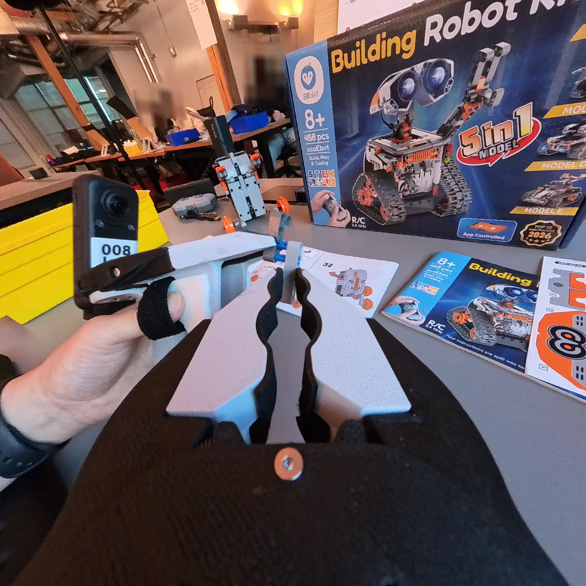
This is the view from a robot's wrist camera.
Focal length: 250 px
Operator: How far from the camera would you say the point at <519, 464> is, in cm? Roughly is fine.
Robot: Roughly 14 cm.
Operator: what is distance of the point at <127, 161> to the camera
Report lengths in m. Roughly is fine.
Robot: 2.65 m.
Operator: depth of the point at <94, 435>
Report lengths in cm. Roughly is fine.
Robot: The point at <94, 435> sits about 21 cm away.
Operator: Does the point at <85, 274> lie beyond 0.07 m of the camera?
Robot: yes
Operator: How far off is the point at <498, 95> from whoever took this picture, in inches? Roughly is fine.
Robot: Looks like 9 in.
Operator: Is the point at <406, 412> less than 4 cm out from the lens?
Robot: no
